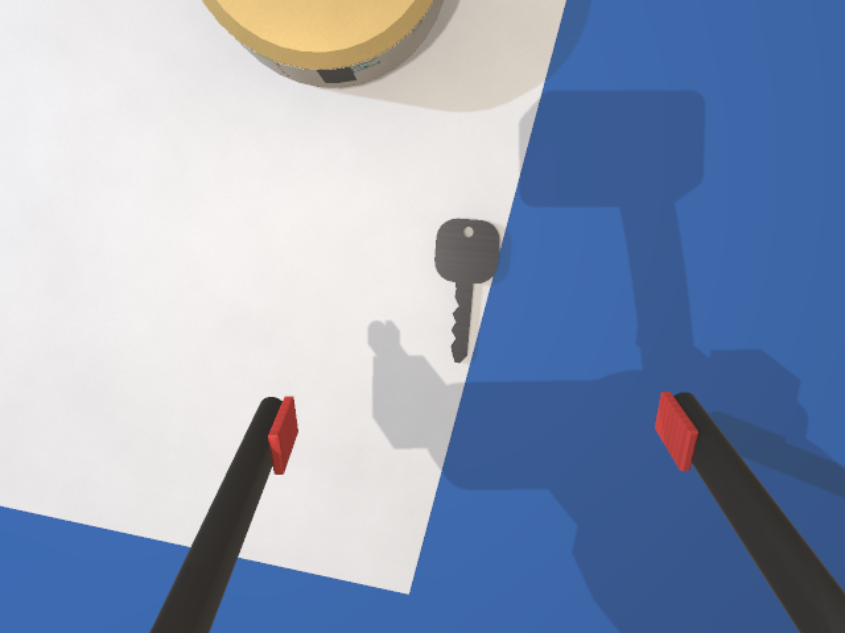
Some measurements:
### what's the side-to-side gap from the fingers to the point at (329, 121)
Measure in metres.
left by 0.049 m

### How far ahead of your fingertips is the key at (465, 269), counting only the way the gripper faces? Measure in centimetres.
9.2 cm

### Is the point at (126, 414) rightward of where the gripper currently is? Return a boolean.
false

